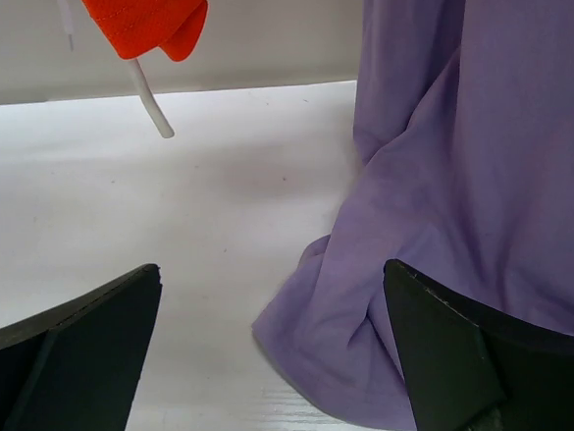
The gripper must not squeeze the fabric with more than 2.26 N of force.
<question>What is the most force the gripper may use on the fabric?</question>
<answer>The gripper may use at most 2.26 N of force.</answer>
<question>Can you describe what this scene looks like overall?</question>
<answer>A loosely folded purple cloth drapes down the right side onto a plain white surface. Part of an orange-red cloth is visible at the top left, next to a thin white rod. Two dark gripper fingers reach in from the bottom corners.</answer>
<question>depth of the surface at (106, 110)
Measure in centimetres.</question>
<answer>Maybe 48.0 cm.</answer>
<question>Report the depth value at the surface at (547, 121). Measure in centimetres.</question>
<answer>Maybe 21.3 cm.</answer>
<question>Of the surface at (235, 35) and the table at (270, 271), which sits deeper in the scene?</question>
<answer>The surface at (235, 35).</answer>
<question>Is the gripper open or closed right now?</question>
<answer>The gripper is open, with a wide gap between its two fingers.</answer>
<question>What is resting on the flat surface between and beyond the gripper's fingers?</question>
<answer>A purple cloth is partly resting on the white surface.</answer>
